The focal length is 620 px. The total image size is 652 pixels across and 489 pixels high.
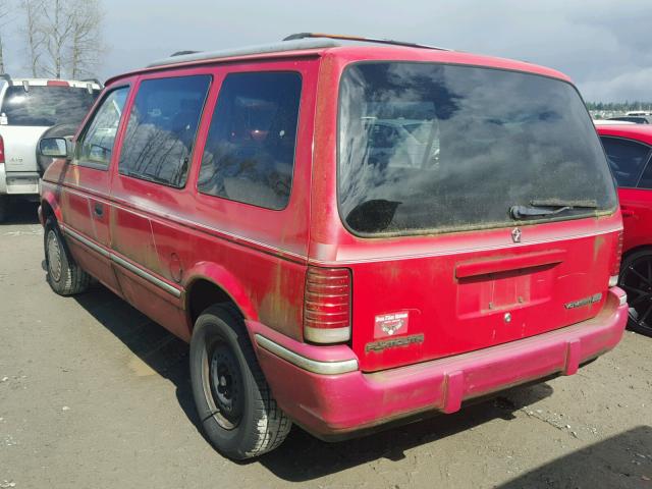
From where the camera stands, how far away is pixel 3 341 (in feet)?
15.5

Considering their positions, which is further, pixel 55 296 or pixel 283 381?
pixel 55 296

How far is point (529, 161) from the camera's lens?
2.88 m

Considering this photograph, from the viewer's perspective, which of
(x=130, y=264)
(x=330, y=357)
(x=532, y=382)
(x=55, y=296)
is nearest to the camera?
(x=330, y=357)

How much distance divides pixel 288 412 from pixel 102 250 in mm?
2418

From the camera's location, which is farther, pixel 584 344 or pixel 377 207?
pixel 584 344

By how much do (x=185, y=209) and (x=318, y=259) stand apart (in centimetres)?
116

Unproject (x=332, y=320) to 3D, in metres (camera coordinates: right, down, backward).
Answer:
(0.03, 0.29, -2.37)

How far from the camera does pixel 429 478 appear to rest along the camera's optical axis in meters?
3.00

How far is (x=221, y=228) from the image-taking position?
9.59 ft

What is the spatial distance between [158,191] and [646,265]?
155 inches

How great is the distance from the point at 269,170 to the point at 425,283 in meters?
0.83

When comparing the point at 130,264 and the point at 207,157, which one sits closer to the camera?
the point at 207,157

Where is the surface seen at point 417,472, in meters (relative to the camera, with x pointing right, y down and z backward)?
(0.45, 1.13, -3.05)

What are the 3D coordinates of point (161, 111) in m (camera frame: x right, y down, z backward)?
(-1.01, -0.81, -3.76)

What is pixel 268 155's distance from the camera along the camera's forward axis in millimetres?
2730

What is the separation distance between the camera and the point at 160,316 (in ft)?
12.5

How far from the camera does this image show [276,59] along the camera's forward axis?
9.19 ft

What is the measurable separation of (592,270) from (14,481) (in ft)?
9.93

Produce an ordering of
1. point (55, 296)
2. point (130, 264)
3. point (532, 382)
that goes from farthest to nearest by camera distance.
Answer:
point (55, 296) > point (130, 264) > point (532, 382)

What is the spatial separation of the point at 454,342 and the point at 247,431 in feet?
3.50

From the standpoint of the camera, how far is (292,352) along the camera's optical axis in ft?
8.12

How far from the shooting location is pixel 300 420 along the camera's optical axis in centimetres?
255
